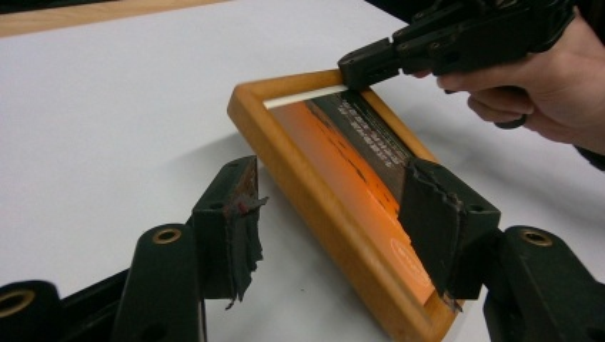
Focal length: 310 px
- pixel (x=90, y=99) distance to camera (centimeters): 24.9
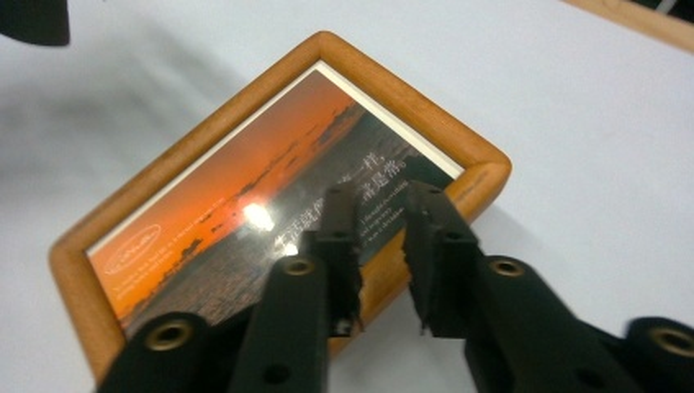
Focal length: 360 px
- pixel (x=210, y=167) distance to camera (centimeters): 16.4
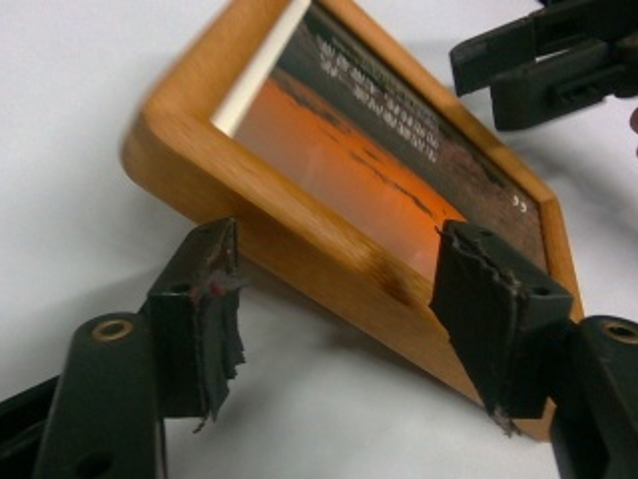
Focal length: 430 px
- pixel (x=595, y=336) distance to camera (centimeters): 6.4
